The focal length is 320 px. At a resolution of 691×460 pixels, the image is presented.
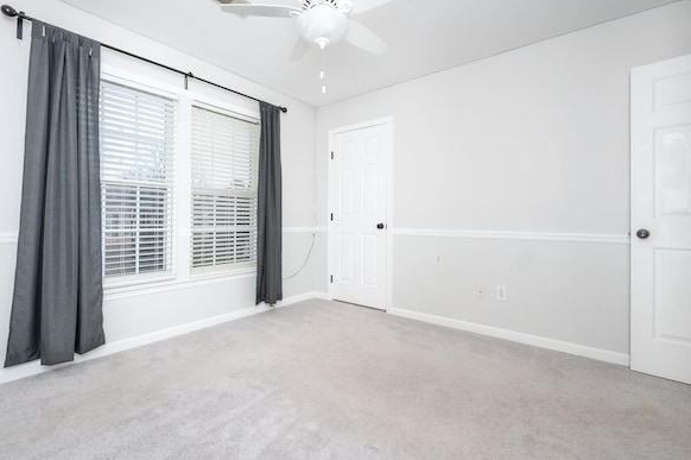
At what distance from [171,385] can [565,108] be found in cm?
363

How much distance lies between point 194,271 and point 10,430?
165 cm

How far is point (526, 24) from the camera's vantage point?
250 cm

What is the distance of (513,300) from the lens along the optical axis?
9.52ft

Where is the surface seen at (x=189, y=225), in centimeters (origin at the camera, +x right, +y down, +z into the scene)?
(-150, -5, 300)

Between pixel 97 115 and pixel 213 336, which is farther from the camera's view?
pixel 213 336

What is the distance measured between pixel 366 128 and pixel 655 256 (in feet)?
9.49

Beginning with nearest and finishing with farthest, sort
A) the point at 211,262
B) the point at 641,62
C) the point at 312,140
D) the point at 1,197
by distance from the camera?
the point at 1,197 → the point at 641,62 → the point at 211,262 → the point at 312,140

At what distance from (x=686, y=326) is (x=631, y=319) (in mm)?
279

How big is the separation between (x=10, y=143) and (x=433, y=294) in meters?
3.62

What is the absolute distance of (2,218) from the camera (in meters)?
2.02

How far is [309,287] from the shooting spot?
430cm

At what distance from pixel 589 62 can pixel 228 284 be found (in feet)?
12.5

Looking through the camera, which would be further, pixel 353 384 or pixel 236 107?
pixel 236 107

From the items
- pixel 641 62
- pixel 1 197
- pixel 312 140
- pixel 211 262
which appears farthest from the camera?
pixel 312 140

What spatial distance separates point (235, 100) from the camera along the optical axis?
3342mm

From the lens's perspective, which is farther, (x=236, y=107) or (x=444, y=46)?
(x=236, y=107)

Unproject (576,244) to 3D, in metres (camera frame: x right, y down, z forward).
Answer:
(1.89, 0.11, 2.63)

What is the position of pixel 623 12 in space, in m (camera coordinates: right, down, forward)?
(2.07, -1.62, 2.37)

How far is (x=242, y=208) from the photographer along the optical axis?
3.52 m

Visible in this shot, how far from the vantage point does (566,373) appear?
228cm

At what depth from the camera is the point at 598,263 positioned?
2.55 meters

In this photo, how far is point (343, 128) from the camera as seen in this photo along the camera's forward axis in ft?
13.3
